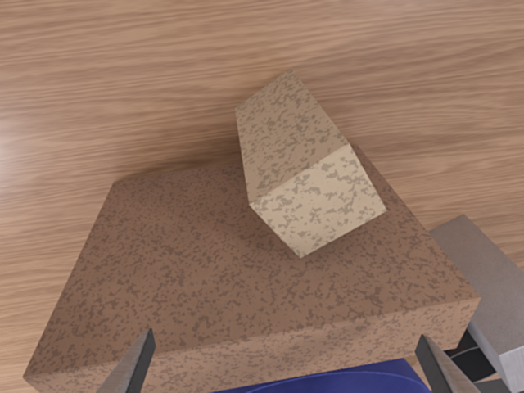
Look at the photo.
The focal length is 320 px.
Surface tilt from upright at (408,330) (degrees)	90
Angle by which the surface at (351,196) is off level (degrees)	0
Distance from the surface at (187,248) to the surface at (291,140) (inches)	3
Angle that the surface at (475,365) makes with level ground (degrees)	89
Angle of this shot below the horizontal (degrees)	54
